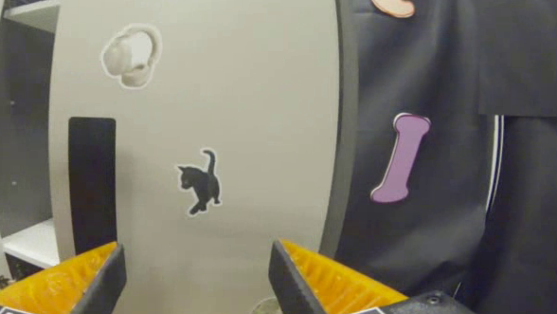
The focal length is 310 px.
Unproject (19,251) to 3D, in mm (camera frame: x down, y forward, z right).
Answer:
(192, 331, -392)

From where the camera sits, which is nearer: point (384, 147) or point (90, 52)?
point (90, 52)

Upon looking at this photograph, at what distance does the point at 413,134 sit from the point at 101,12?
2.889 feet

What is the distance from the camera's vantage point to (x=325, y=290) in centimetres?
11.3

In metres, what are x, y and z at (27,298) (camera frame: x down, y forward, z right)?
(0.064, 0.071, -0.084)

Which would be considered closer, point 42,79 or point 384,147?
point 42,79

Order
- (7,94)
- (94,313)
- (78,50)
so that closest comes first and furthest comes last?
(94,313) < (78,50) < (7,94)

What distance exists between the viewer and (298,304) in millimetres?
112

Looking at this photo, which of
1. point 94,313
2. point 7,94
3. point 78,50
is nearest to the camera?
point 94,313

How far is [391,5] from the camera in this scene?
31.39 inches

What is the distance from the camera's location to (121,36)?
20.5cm

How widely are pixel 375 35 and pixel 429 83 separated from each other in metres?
0.235

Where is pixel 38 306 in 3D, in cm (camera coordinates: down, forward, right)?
(6.4, 6.9, -7.6)

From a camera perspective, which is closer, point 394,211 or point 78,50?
point 78,50

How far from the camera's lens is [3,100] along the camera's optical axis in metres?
0.313

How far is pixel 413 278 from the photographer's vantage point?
3.119 feet

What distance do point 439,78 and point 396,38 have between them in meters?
0.194

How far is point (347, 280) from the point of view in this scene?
0.118 m

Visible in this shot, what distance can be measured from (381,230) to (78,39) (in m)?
0.970

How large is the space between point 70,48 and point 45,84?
33.3 centimetres

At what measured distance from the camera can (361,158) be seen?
34.70 inches

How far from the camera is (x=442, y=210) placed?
0.906 m

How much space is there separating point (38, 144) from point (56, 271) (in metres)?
0.472
